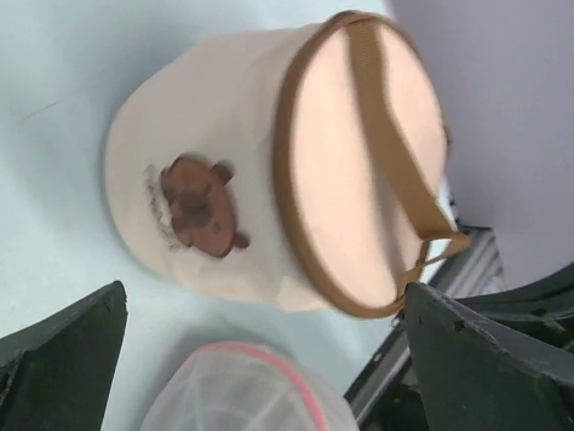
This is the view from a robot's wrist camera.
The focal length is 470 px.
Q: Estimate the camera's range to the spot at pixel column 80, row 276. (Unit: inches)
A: Estimated at 12.3 in.
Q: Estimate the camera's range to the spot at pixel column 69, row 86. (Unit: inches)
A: Estimated at 11.9 in.
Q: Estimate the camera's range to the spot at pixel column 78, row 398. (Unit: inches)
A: Estimated at 4.2 in.
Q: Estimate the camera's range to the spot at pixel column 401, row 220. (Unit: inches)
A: Estimated at 10.5 in.
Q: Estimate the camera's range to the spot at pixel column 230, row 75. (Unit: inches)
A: Estimated at 9.6 in.
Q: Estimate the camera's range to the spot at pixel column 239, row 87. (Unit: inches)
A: Estimated at 9.2 in.
